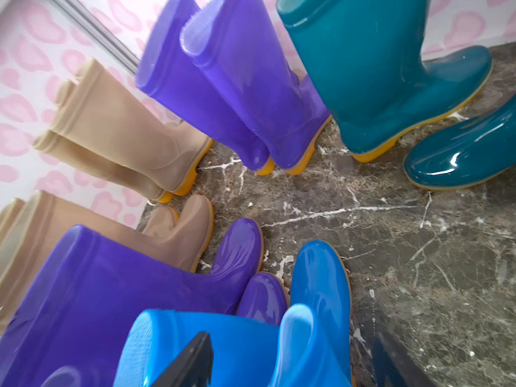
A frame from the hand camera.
(1) If you numbered the purple boot located at (227, 37) and the paper-stuffed teal boot located at (384, 92) from right to left, which would get number 1: the purple boot located at (227, 37) or the paper-stuffed teal boot located at (384, 92)?
Solution: The paper-stuffed teal boot
(2) Making a two-panel strip of the paper-stuffed teal boot located at (384, 92) and the purple boot located at (227, 37) arranged as they are in the photo, which panel goes on the right, the purple boot located at (227, 37) or the paper-stuffed teal boot located at (384, 92)?
Solution: The paper-stuffed teal boot
